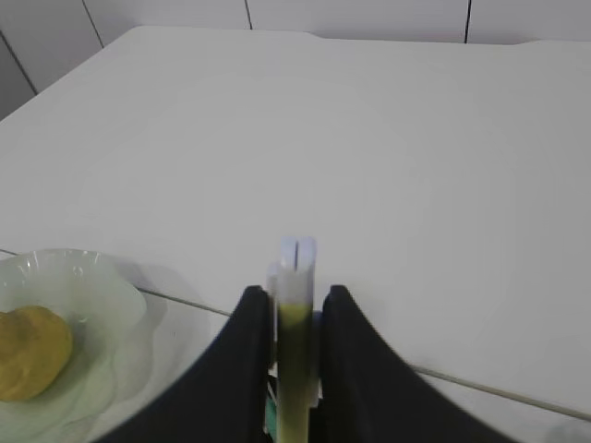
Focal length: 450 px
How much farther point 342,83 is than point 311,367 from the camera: twenty-three inches.
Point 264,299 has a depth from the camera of four inches.
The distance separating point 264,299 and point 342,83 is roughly twenty-five inches.
